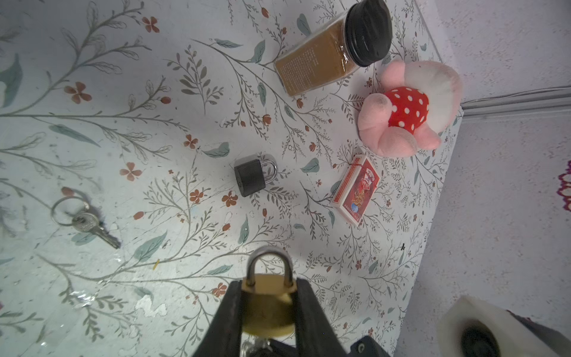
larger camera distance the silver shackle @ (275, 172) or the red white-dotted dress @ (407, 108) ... red white-dotted dress
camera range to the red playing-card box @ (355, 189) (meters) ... 0.299
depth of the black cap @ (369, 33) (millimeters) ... 151
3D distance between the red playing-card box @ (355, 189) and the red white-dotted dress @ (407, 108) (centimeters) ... 12.5
